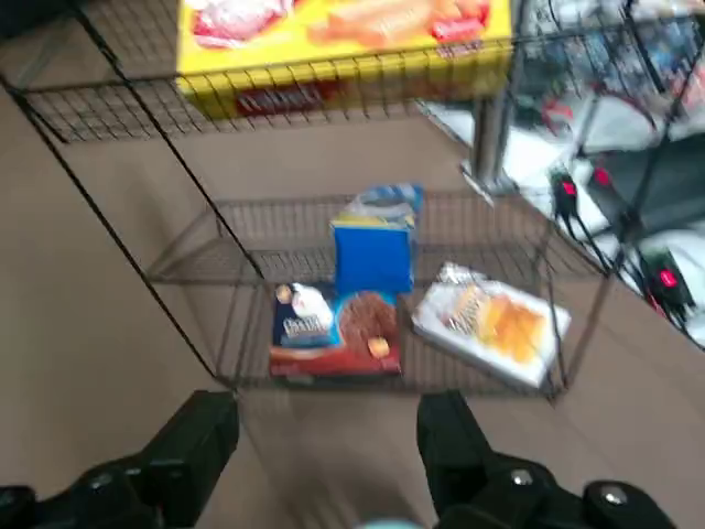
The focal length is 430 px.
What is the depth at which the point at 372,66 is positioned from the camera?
24.0 cm

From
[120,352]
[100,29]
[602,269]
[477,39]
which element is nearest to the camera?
[477,39]

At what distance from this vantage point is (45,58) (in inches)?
43.95

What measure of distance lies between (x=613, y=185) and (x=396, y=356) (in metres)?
0.386

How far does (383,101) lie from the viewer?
26.5 cm

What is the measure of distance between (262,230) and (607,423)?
0.541m

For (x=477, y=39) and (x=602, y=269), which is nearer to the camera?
(x=477, y=39)

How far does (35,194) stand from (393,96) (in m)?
0.884

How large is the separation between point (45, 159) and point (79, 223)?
0.789 ft

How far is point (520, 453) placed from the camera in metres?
0.473

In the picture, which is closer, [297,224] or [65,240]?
[297,224]

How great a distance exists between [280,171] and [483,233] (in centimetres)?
36.8

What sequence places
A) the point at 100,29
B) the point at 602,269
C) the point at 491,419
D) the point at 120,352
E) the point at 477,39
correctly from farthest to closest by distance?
1. the point at 100,29
2. the point at 120,352
3. the point at 602,269
4. the point at 491,419
5. the point at 477,39

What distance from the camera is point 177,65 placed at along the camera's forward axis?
39.18 inches

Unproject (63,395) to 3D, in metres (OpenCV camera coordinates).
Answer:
(-0.419, 0.181, 0.605)

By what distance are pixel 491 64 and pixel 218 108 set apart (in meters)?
0.169

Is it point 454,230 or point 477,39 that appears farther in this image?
point 454,230

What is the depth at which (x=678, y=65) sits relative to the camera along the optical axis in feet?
2.346

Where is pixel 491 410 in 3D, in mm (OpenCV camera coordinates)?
(160, 167, 501)

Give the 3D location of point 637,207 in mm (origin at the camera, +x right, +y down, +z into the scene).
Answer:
(192, -42, 288)

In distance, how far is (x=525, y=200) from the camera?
0.649 metres

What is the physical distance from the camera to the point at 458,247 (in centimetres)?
61.5

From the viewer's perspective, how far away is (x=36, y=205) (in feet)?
2.711
